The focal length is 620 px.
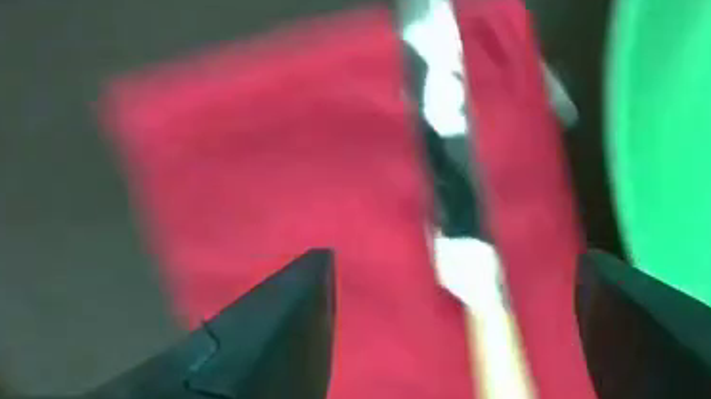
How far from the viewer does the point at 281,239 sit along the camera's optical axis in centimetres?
18.0

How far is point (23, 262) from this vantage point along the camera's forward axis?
192 mm

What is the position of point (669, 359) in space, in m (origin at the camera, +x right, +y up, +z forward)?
(0.039, -0.020, 0.074)

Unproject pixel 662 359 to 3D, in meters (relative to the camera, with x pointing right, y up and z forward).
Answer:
(0.039, -0.020, 0.076)

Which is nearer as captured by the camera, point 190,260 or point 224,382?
point 224,382

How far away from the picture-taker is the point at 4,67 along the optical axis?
0.601 feet

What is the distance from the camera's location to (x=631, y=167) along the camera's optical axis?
0.162 m

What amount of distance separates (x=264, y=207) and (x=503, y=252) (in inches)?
2.83

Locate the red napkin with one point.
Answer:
[306,239]

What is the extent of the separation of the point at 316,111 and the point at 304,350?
10.3cm

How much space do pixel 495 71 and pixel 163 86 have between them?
0.318 ft

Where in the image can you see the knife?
[450,226]

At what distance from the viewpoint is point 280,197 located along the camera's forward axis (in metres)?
0.179

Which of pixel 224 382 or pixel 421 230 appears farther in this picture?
pixel 421 230

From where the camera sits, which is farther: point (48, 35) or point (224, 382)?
point (48, 35)

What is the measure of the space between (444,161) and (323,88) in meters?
0.041

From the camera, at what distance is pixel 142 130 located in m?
0.182

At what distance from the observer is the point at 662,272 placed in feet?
0.556

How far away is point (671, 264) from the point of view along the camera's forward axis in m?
0.174
